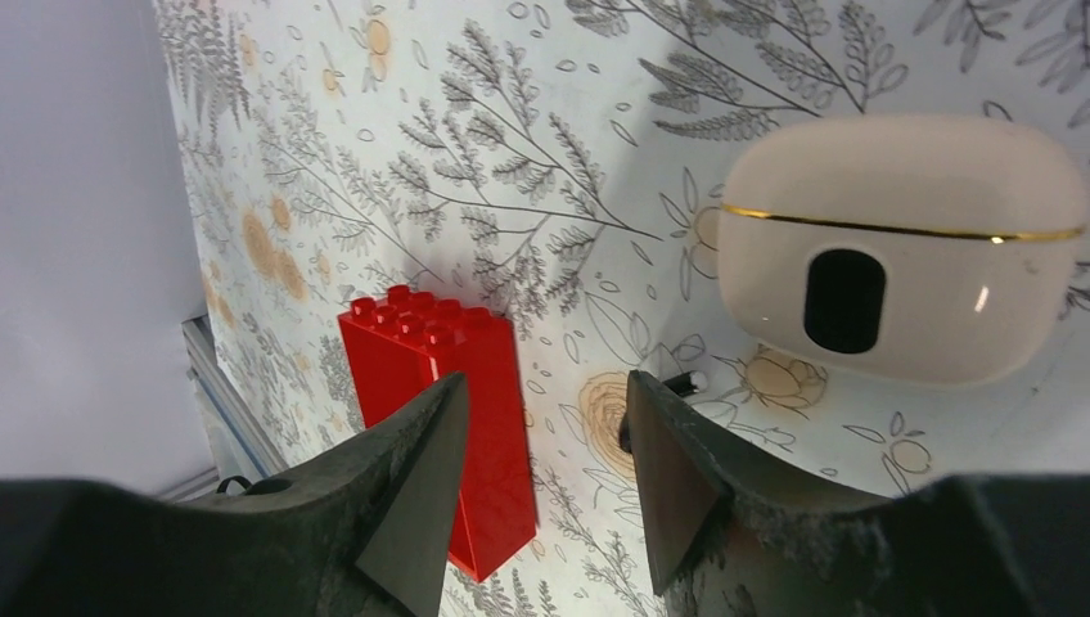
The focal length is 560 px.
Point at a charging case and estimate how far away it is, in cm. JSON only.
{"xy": [902, 221], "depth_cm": 8.1}
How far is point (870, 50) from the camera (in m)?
0.10
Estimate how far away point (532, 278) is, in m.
0.18
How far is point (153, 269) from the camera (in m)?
0.53
